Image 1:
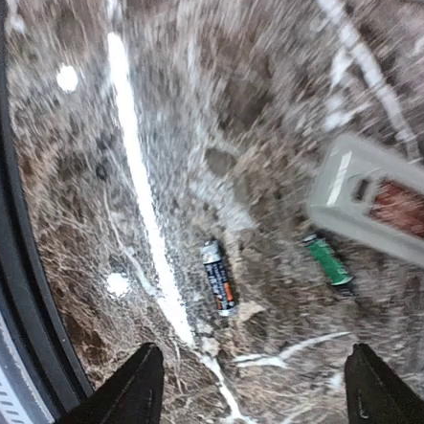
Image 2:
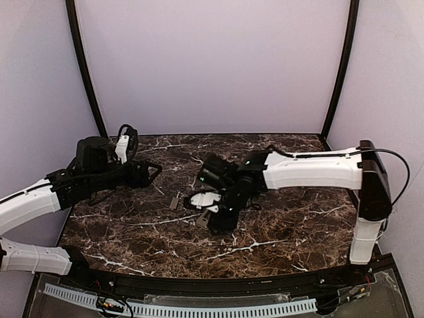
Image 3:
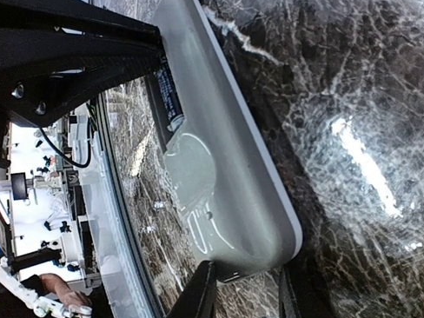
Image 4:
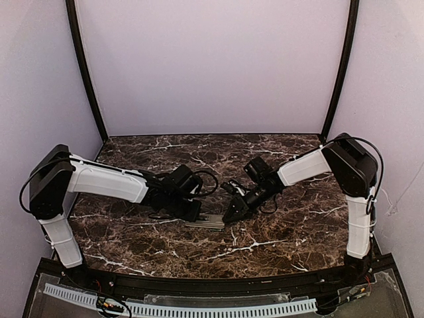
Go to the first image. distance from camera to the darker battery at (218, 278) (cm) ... 17
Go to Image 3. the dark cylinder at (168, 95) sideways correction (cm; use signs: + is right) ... -3
